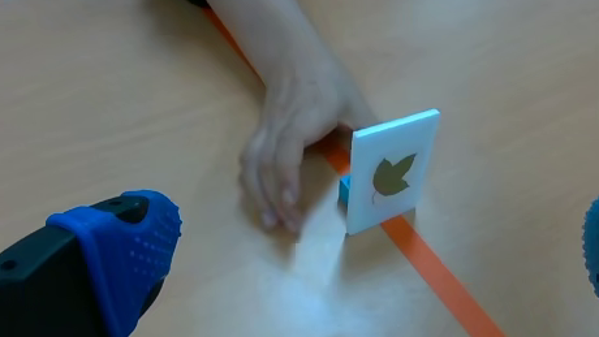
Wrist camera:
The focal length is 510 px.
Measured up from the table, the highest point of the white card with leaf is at nine centimetres.
